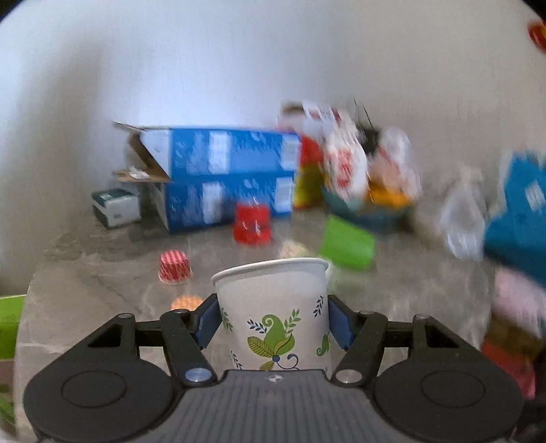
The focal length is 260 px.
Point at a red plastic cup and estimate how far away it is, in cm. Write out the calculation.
Pixel: (251, 226)
Opposite edges: (252, 200), (252, 244)
Size in the image = 244 − 200 = 44 px
Actual size ≈ 7.8 cm
Distance = focal length × actual size / size in the image = 260 × 7.8 / 44 = 46.1 cm
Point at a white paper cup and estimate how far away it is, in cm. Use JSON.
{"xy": [273, 305], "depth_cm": 11.4}
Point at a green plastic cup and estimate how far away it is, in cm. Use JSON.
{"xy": [347, 245], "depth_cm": 37.7}
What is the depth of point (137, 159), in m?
0.60
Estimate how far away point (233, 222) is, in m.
0.56
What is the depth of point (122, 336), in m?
0.07
